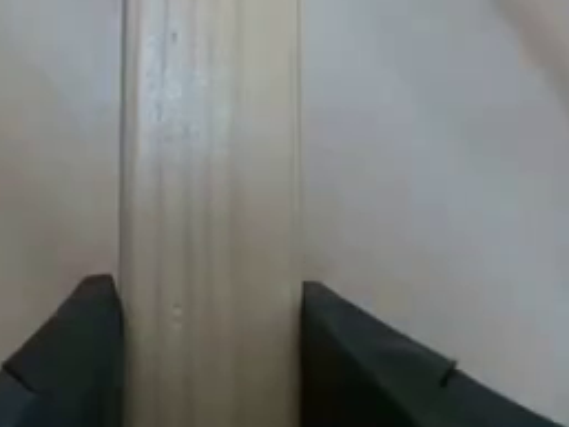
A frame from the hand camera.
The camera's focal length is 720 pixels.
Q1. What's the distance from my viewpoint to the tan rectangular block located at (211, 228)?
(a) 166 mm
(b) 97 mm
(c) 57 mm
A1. (b)

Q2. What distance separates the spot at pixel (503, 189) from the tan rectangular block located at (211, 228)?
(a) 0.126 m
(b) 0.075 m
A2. (b)

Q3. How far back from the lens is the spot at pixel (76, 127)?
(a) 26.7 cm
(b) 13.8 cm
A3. (b)

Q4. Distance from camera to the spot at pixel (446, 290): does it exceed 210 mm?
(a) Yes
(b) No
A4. (b)

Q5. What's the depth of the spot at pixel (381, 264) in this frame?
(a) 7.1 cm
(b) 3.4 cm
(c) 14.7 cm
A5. (c)

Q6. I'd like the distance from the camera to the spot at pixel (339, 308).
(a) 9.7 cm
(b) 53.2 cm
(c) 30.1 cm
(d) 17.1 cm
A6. (a)

